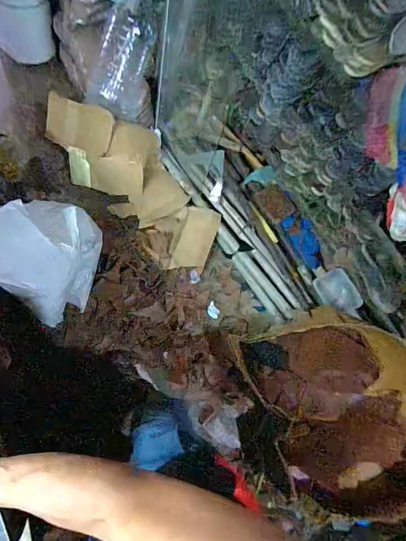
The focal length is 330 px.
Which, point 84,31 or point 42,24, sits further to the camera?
point 42,24

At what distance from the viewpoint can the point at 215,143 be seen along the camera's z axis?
154.4cm

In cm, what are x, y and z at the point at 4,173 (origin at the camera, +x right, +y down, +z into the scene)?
(-82.5, -39.5, 132.8)

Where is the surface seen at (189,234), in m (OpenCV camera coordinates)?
(-0.067, -0.145, 1.452)

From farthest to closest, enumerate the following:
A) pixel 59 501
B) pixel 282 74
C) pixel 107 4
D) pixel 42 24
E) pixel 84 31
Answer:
pixel 42 24 > pixel 84 31 > pixel 107 4 > pixel 282 74 > pixel 59 501

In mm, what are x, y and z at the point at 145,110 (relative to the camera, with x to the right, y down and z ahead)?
(-260, -673, 1497)

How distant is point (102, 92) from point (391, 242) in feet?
4.00

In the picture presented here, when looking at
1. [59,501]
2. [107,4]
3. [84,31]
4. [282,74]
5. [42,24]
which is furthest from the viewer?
[42,24]

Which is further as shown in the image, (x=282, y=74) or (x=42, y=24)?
(x=42, y=24)

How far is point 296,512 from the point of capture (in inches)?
45.06

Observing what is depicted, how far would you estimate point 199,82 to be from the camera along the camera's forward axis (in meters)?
1.48

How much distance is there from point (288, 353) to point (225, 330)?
10.91 inches

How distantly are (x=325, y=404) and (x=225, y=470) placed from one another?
0.47m

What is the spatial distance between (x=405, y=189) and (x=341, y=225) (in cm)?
34.3

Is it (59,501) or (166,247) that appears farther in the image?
(166,247)

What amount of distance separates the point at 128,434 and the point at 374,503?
0.87 meters

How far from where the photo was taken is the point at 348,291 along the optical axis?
1.37 meters

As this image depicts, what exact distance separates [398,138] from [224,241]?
0.71 metres

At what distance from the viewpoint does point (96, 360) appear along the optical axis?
3.788 feet

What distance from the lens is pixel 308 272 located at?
1.44 meters

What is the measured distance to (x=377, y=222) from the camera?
120.4 centimetres

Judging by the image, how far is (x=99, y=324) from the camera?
52.72 inches

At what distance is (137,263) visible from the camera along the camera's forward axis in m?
1.40
